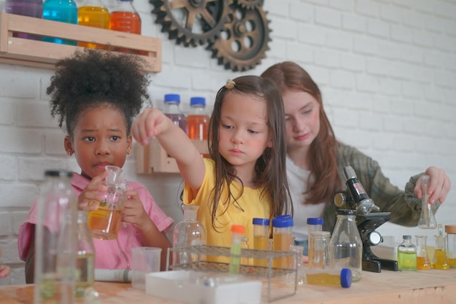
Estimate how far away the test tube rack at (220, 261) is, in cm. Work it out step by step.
Edges: (167, 268), (297, 276)
Physical size ≈ 28.0 cm
Size in the image = sqrt((297 - 167)^2 + (276 - 268)^2) = 130 px
Focal length ≈ 580 px
Depth = focal length * physical size / size in the image = 580 * 28.0 / 130 = 124.9 cm
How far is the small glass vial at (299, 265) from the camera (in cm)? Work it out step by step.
Edges: (298, 245), (298, 284)
Physical size ≈ 9.3 cm
Size in the image = 284 - 245 = 39 px
Depth = focal length * physical size / size in the image = 580 * 9.3 / 39 = 138.3 cm
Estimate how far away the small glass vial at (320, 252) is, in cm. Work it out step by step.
Edges: (320, 231), (318, 268)
Physical size ≈ 9.7 cm
Size in the image = sqrt((320 - 318)^2 + (268 - 231)^2) = 37 px
Depth = focal length * physical size / size in the image = 580 * 9.7 / 37 = 152.1 cm
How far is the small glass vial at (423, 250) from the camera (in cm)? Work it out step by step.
Edges: (422, 235), (424, 269)
Physical size ≈ 10.3 cm
Size in the image = sqrt((424 - 422)^2 + (269 - 235)^2) = 34 px
Depth = focal length * physical size / size in the image = 580 * 10.3 / 34 = 175.7 cm
